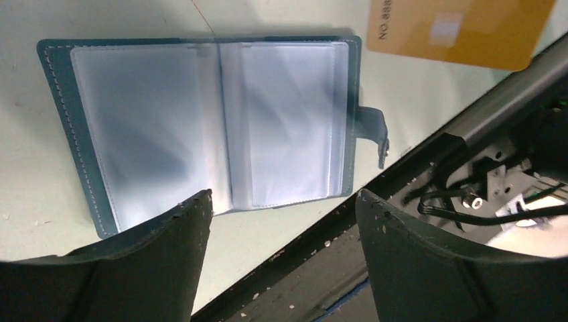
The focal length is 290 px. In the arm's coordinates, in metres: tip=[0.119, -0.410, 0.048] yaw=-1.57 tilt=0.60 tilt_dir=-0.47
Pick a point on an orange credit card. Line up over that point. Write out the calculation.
Orange credit card: pixel (479, 33)
Where the gripper would land: (266, 172)
Error right in the image ≈ 0.054 m
Error up in the image ≈ 0.076 m
Image right, in the arm's axes = (cos(yaw), sin(yaw)) = (cos(-1.57), sin(-1.57)) = (0.001, -1.000)
Image up, in the arm's axes = (-sin(yaw), cos(yaw)) = (1.000, 0.001)
Move = error right × image right + error up × image up = 0.054 × (0.001, -1.000) + 0.076 × (1.000, 0.001) = (0.076, -0.054) m
Goal = tip + move = (0.119, -0.410) + (0.076, -0.054) = (0.195, -0.464) m
Length of the move = √(0.076² + (-0.054)²) = 0.093 m
Already lined up (within 0.02 m)? 0.093 ≥ 0.02, so no
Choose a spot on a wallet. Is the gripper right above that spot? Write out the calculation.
Wallet: pixel (228, 115)
Where the gripper would land: (266, 172)
Error right in the image ≈ -0.021 m
Error up in the image ≈ 0.038 m
Image right, in the arm's axes = (cos(yaw), sin(yaw)) = (cos(-1.57), sin(-1.57)) = (0.001, -1.000)
Image up, in the arm's axes = (-sin(yaw), cos(yaw)) = (1.000, 0.001)
Move = error right × image right + error up × image up = -0.021 × (0.001, -1.000) + 0.038 × (1.000, 0.001) = (0.038, 0.021) m
Goal = tip + move = (0.119, -0.410) + (0.038, 0.021) = (0.157, -0.389) m
Length of the move = √(0.038² + 0.021²) = 0.043 m
Lined up (within 0.02 m)? 0.043 ≥ 0.02, so no
